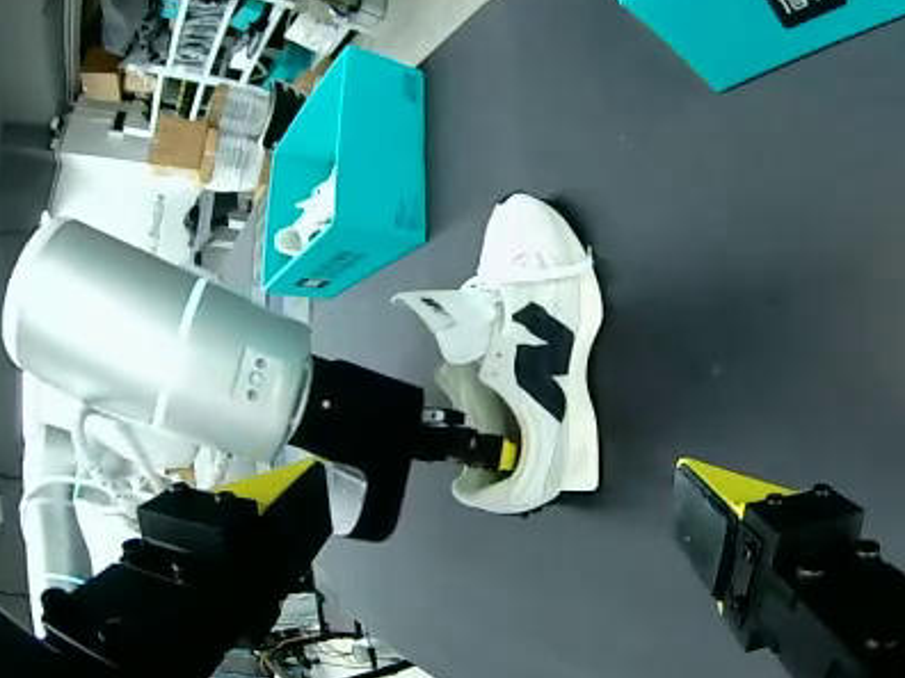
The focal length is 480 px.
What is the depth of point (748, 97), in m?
0.325
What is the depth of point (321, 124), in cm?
80.4
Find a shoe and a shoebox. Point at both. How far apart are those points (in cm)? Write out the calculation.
Shoe: pixel (524, 323), depth: about 39.7 cm
Shoebox: pixel (357, 131), depth: about 60.3 cm
Gap in the image plane: about 32.4 cm
Depth gap = 60.3 - 39.7 = 20.6 cm
Straight-line distance = sqrt(gap in the image plane^2 + depth gap^2) = sqrt(32.4^2 + 20.6^2) = 38.4 cm
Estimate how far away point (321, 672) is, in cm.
308.9
